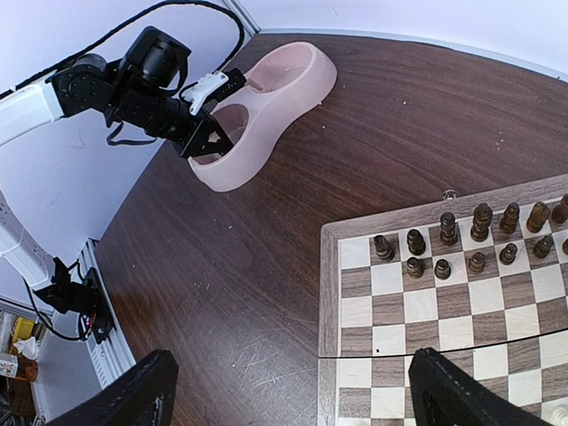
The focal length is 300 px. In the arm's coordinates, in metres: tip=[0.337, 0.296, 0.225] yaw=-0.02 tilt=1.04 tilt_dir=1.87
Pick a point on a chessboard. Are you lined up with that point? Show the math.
Chessboard: pixel (382, 312)
Where the gripper would land if lowered vertically: (393, 366)
Gap right in the image: about -0.006 m
Gap up in the image: about 0.052 m
Image right, in the arm's axes = (cos(yaw), sin(yaw)) = (cos(-0.02), sin(-0.02)) = (1.000, -0.020)
Image up, in the arm's axes = (-sin(yaw), cos(yaw)) = (0.020, 1.000)
Move = gap right * image right + gap up * image up = -0.006 * (1.000, -0.020) + 0.052 * (0.020, 1.000) = (-0.005, 0.052) m
New position = tip + move = (0.337, 0.296) + (-0.005, 0.052) = (0.332, 0.348) m
Length of the move = sqrt((-0.005)^2 + 0.052^2) = 0.052 m
Lined up (within 0.02 m)? 0.052 >= 0.02, so no
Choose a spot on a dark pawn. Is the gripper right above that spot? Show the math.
Dark pawn: pixel (508, 225)
Where the gripper would land if lowered vertically: (393, 366)
Gap right in the image: about 0.126 m
Gap up in the image: about 0.099 m
Image right, in the arm's axes = (cos(yaw), sin(yaw)) = (cos(-0.02), sin(-0.02)) = (1.000, -0.020)
Image up, in the arm's axes = (-sin(yaw), cos(yaw)) = (0.020, 1.000)
Move = gap right * image right + gap up * image up = 0.126 * (1.000, -0.020) + 0.099 * (0.020, 1.000) = (0.128, 0.096) m
New position = tip + move = (0.337, 0.296) + (0.128, 0.096) = (0.465, 0.392) m
Length of the move = sqrt(0.128^2 + 0.096^2) = 0.160 m
Lined up (within 0.02 m)? 0.160 >= 0.02, so no
